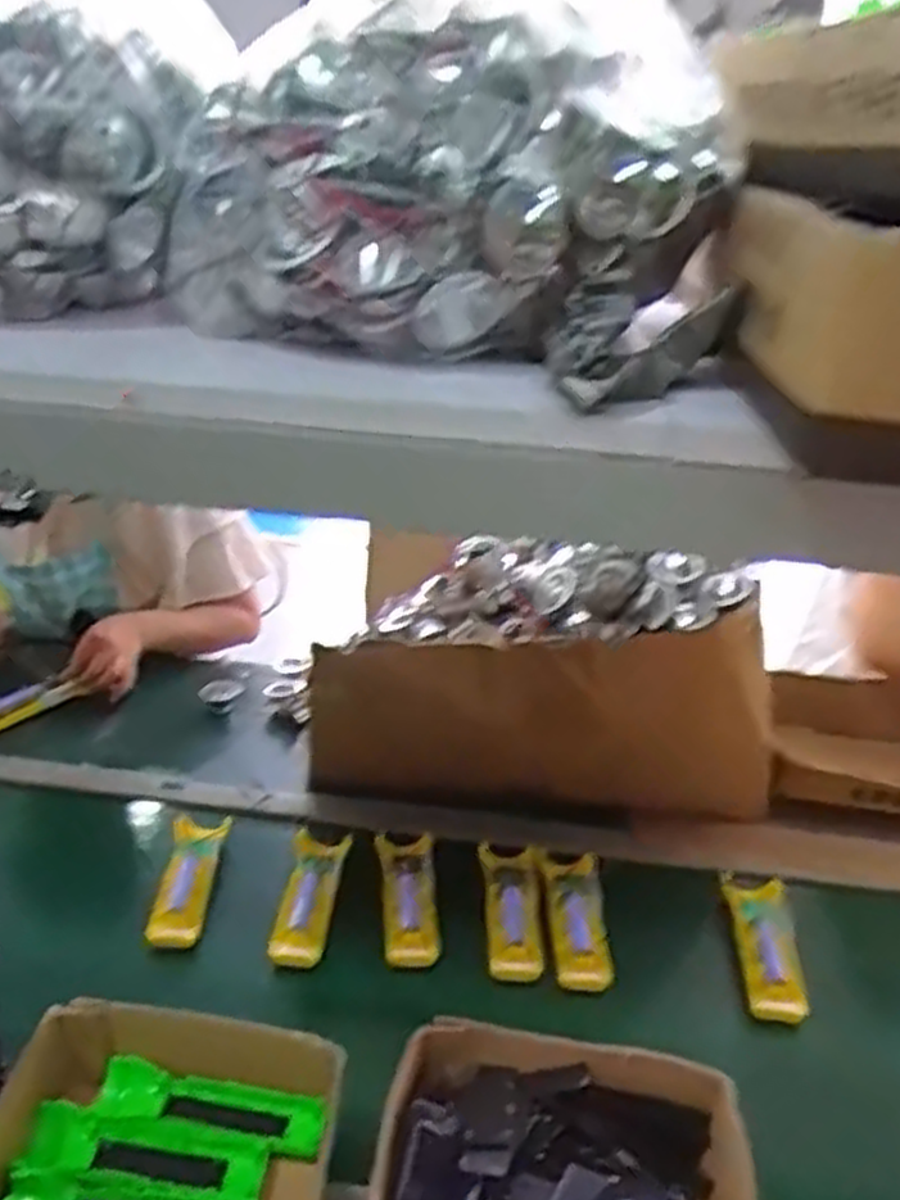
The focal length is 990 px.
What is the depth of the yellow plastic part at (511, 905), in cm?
93.4
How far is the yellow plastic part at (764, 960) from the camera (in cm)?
91.1
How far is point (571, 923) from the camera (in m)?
0.917
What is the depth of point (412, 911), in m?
0.928
